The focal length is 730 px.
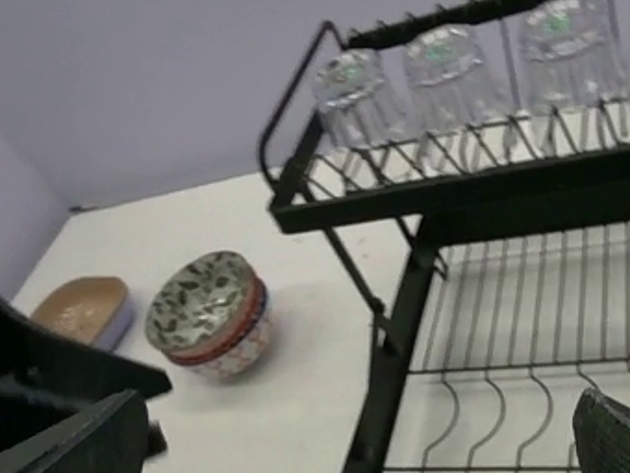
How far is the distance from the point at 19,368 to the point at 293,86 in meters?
0.240

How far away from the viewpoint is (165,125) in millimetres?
1050

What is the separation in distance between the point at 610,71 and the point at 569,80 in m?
0.023

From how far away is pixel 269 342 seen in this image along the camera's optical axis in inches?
28.72

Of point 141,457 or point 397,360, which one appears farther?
point 397,360

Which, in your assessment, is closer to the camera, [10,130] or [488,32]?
[488,32]

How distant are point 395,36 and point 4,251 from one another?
0.783m

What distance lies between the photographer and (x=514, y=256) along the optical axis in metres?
0.653

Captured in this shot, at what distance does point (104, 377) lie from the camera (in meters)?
0.324

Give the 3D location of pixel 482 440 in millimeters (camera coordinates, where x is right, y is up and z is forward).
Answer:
(123, -149, 517)

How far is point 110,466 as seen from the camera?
0.129 m

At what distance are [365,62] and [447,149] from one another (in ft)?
0.246

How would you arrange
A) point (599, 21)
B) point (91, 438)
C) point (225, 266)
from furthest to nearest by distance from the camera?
1. point (225, 266)
2. point (599, 21)
3. point (91, 438)

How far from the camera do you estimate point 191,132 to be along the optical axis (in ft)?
3.438

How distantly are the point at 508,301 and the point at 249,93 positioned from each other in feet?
1.641

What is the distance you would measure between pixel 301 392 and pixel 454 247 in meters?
0.202

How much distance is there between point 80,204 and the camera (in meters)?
1.215

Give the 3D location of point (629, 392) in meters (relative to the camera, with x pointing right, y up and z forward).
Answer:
(0.222, -0.110, 0.494)

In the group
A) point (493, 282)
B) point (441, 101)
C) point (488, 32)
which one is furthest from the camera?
point (493, 282)

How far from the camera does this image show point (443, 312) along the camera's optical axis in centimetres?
63.9

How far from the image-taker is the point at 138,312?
879mm

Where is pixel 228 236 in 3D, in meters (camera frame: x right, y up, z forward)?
(-0.106, -0.001, 0.918)

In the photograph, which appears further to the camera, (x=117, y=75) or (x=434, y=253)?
(x=117, y=75)
